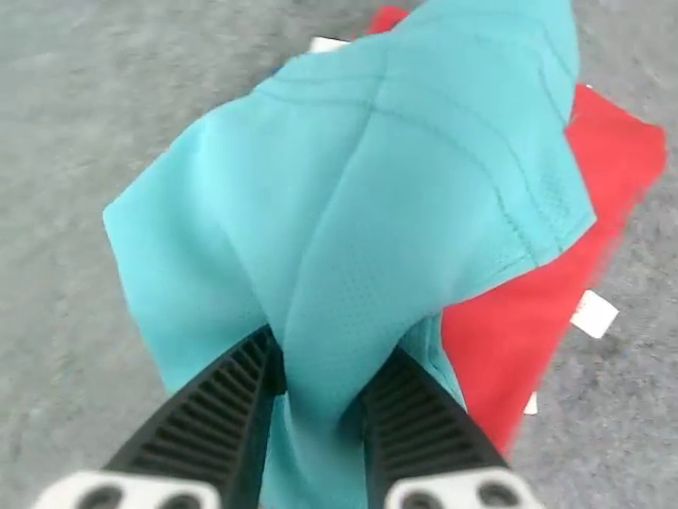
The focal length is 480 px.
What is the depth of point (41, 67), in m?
0.296
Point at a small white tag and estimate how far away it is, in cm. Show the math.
Position in the image: (594, 315)
Edge pixels: (582, 331), (604, 299)
Size in pixels = √((604 - 582)² + (331 - 299)²) = 39 px
Actual size ≈ 1.5 cm
Distance = focal length × actual size / size in pixels = 480 × 1.5 / 39 = 18.5 cm
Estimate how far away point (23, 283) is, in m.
0.276
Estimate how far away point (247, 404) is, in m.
0.098
